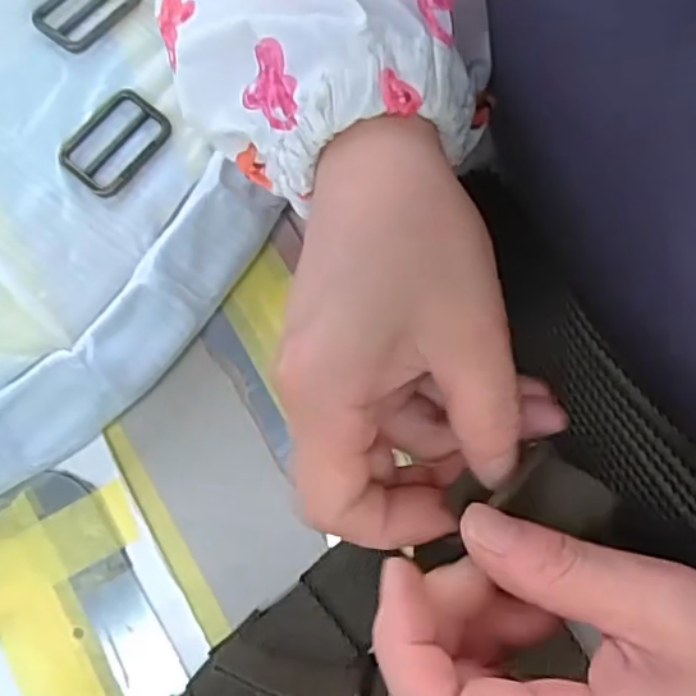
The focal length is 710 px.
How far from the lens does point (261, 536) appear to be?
10.80 inches

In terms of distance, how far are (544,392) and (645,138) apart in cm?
8.3

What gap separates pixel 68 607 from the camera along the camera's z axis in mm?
265

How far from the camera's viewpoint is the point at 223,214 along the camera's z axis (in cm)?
27.9

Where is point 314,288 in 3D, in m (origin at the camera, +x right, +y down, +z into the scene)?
(-0.009, -0.015, 0.183)

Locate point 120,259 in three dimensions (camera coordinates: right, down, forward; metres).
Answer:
(-0.091, -0.036, 0.286)

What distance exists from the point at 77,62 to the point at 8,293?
0.334 ft

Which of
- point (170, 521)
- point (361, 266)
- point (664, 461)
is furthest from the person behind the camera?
point (170, 521)

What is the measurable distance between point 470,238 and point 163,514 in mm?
164

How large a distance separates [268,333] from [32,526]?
0.377 ft

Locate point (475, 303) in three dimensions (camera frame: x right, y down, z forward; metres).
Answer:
(0.033, -0.011, 0.183)

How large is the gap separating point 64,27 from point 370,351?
8.71 inches

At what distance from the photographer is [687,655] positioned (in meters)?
0.161

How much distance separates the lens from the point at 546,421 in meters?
0.214

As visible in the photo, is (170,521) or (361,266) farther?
(170,521)

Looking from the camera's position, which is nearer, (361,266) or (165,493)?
(361,266)

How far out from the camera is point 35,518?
10.64 inches

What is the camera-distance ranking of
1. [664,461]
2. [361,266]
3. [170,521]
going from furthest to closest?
[170,521]
[664,461]
[361,266]

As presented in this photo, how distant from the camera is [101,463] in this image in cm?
27.4

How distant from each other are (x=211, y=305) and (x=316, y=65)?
0.115m

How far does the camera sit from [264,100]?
204 mm

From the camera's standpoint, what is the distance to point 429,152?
0.618 feet

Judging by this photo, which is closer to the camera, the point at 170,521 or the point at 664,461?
the point at 664,461
